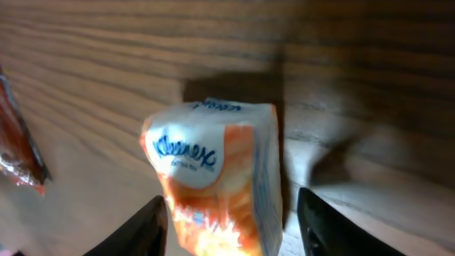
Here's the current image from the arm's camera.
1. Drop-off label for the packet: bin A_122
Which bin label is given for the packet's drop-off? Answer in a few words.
bin A_122
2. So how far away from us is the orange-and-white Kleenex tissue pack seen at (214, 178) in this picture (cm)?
8.0cm
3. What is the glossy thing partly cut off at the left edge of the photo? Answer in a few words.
a shiny reddish-brown item, possibly a wrapper
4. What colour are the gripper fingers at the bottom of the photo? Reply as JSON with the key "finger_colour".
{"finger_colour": "black"}
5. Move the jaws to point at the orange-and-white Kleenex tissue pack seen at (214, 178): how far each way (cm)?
0.4cm to the left; 2.1cm up
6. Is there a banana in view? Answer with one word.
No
